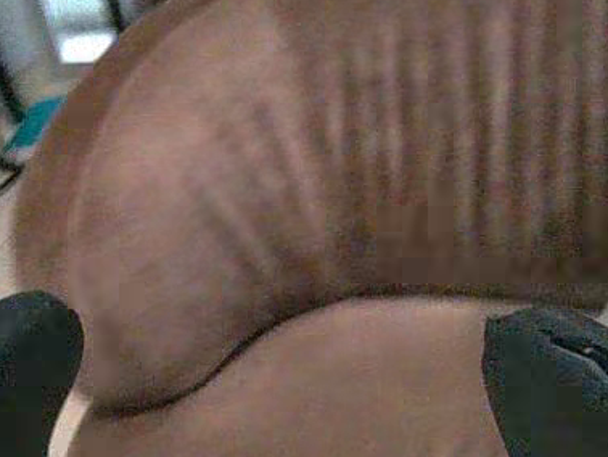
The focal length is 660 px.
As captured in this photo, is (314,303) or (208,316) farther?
(314,303)

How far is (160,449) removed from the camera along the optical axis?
1.860ft

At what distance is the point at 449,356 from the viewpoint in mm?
612

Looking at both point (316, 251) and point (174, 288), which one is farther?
point (316, 251)

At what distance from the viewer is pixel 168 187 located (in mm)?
577

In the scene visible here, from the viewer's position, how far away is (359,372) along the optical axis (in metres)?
0.607

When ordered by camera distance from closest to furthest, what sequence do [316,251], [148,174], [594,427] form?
[594,427], [148,174], [316,251]

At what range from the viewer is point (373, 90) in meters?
0.626

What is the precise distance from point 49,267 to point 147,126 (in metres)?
0.151

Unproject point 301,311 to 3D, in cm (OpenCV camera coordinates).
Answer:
(-0.4, 8.9, 69.7)

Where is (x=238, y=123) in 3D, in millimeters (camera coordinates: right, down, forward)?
(-62, -97, 610)

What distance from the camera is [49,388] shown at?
83mm

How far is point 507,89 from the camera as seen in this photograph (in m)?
0.605

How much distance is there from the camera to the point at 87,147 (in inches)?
21.99

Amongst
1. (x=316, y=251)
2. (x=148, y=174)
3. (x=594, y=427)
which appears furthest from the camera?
(x=316, y=251)

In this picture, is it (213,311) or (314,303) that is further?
(314,303)

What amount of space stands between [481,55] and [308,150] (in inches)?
6.78

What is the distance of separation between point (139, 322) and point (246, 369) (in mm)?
125

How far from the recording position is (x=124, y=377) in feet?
1.883

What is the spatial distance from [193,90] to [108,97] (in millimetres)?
77

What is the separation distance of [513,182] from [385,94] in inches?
5.57

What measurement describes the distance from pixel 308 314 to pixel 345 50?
0.874 ft

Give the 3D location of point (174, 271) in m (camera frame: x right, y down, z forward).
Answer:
(-0.118, 0.039, 0.586)
